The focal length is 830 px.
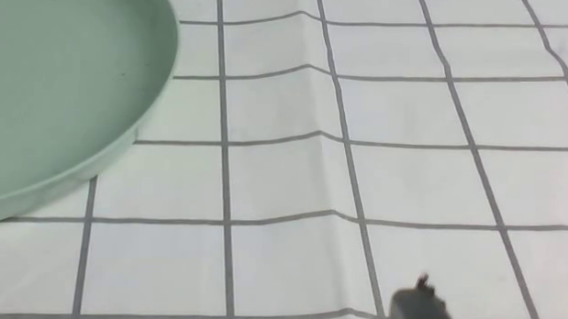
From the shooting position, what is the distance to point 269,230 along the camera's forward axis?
0.278 meters

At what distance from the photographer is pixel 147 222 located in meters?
0.277

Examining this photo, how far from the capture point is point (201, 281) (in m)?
0.260

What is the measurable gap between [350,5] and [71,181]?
16.4 cm

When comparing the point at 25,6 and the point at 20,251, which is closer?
the point at 20,251

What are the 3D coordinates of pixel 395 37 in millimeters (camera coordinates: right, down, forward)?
(48, -53, 365)

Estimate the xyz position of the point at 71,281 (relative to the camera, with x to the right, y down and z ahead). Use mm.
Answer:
(-67, 39, 256)

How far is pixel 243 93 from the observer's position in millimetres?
329

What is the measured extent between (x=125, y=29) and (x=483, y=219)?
16.4cm

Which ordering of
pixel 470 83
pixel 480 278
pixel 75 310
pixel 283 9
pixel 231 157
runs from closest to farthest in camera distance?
pixel 75 310 < pixel 480 278 < pixel 231 157 < pixel 470 83 < pixel 283 9

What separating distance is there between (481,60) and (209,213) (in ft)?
0.467

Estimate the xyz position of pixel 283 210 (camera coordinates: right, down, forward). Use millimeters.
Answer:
(0, 17, 285)

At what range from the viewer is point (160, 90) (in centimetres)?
30.4

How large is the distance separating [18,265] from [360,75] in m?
0.158

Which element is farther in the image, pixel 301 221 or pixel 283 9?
pixel 283 9

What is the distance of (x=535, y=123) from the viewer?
32.9cm

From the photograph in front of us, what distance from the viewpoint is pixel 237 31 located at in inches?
14.18

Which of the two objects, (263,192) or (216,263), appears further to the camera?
(263,192)

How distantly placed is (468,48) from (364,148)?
8.2 centimetres

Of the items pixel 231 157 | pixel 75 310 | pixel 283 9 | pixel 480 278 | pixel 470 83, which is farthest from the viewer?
pixel 283 9

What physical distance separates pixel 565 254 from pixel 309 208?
8.2 centimetres

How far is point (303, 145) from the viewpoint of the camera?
0.310 metres

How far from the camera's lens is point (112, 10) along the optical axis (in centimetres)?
35.6
